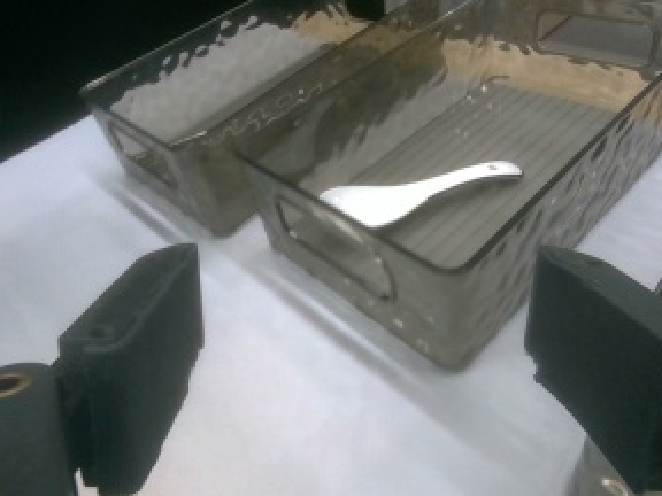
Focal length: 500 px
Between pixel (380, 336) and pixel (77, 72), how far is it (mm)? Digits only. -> 474
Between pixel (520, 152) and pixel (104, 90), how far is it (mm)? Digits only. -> 310
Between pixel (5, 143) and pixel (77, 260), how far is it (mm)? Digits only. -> 264
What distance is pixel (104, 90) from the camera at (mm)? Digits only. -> 375
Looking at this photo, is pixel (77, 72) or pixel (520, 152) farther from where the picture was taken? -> pixel (77, 72)
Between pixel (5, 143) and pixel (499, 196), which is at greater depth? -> pixel (5, 143)
